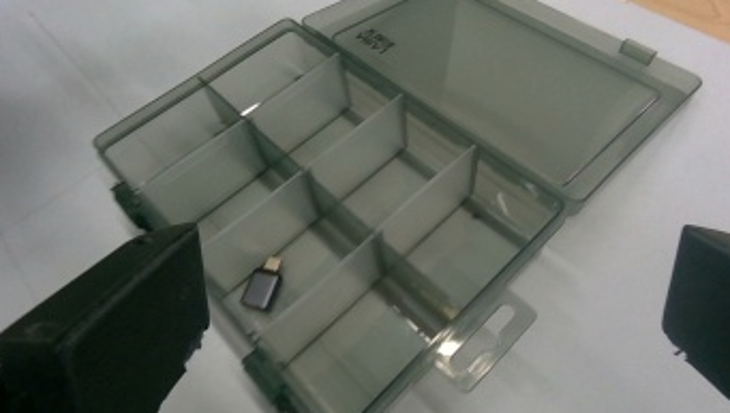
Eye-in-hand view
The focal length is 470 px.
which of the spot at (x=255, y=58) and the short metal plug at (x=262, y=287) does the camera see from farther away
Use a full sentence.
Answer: Ranking the spot at (x=255, y=58) and the short metal plug at (x=262, y=287) by depth, the farther comes out as the spot at (x=255, y=58).
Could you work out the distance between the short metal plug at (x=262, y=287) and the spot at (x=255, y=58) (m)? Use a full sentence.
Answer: The actual distance between the short metal plug at (x=262, y=287) and the spot at (x=255, y=58) is close to 0.138 m.
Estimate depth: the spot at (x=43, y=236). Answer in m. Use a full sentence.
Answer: Judging by eye, the spot at (x=43, y=236) is 0.268 m from the camera.
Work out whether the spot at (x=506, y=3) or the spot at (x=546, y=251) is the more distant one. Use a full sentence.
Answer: Looking at the spot at (x=506, y=3) and the spot at (x=546, y=251), the one further back is the spot at (x=506, y=3).
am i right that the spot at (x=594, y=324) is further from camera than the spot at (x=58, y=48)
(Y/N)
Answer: N
